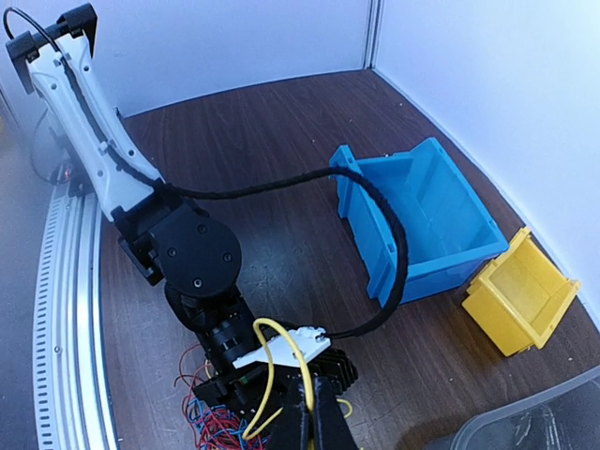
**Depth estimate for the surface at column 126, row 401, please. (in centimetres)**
I'd estimate 30.0 centimetres.

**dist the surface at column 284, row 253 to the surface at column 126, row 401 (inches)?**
That's roughly 11.5 inches.

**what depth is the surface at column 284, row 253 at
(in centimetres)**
44.1 centimetres or so.

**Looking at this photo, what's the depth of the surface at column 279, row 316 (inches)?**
Roughly 15.1 inches from the viewpoint.

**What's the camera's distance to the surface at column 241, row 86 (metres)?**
Around 0.796 metres.

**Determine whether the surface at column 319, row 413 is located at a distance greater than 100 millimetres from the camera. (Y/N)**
N

